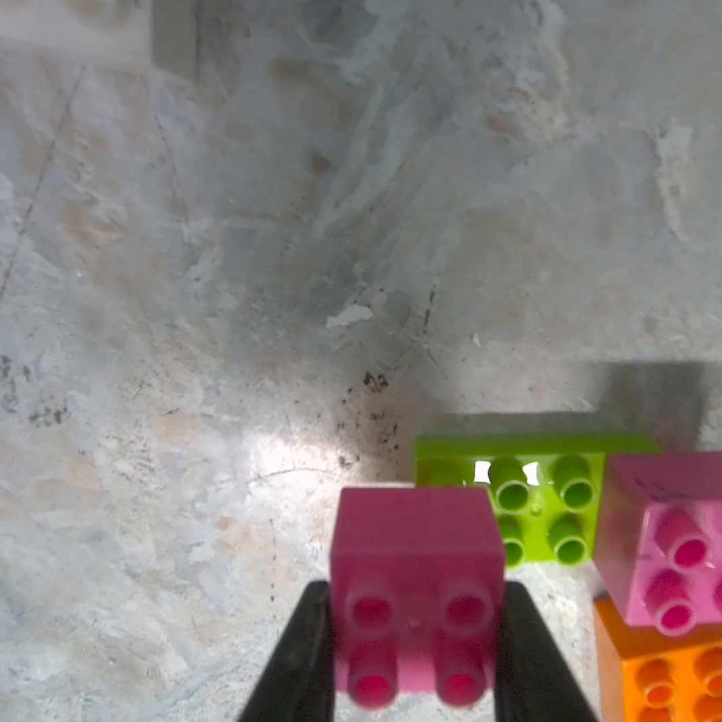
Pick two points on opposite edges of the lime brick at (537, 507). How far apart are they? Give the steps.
Actual span ~ 3.2 cm
Opposite edges: (536, 436), (539, 561)
Apparent span = sqrt((539 - 536)**2 + (561 - 436)**2) = 125 px
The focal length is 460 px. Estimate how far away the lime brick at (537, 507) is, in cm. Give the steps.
Depth = focal length * actual span / apparent span = 460 * 3.2 / 125 = 11.8 cm
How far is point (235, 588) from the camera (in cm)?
14.0
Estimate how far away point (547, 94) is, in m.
0.103
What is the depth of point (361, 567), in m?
0.091
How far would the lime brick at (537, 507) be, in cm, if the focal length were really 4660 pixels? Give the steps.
Depth = focal length * actual span / apparent span = 4660 * 3.2 / 125 = 119.3 cm
